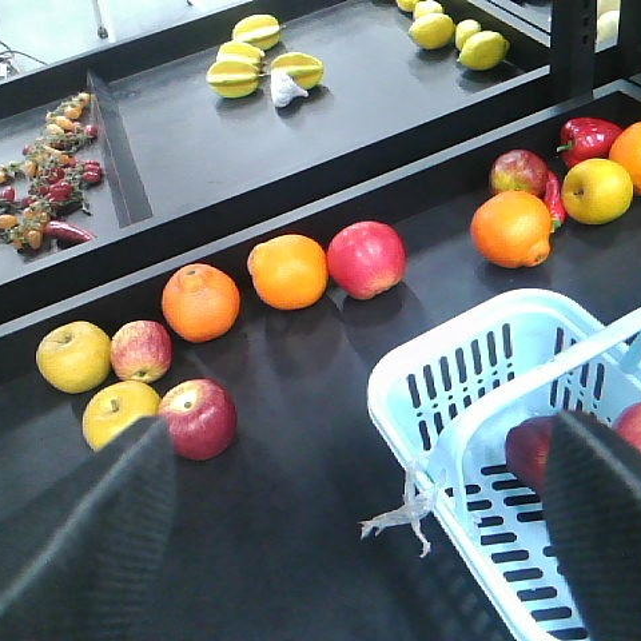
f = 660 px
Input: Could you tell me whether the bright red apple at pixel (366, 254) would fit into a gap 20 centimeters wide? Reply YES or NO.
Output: YES
